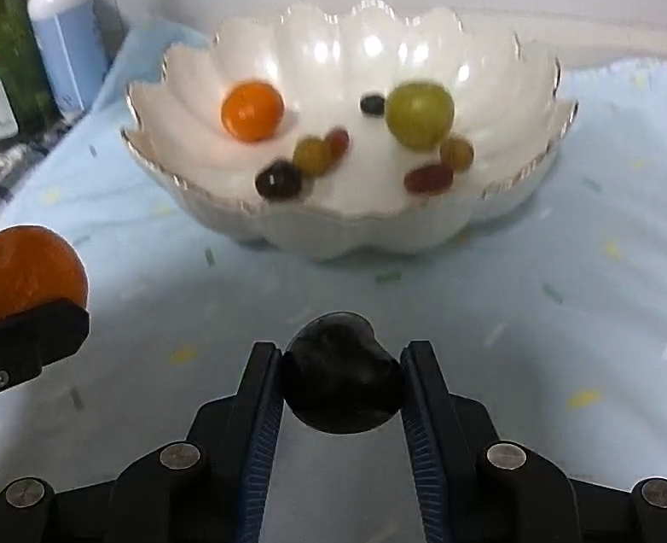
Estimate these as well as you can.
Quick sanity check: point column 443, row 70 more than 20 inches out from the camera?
no
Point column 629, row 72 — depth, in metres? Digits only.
0.39
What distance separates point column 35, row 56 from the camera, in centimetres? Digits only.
39
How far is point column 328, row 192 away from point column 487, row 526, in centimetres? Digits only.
27
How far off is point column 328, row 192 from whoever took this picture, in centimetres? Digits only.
33
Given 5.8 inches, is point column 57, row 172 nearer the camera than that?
no
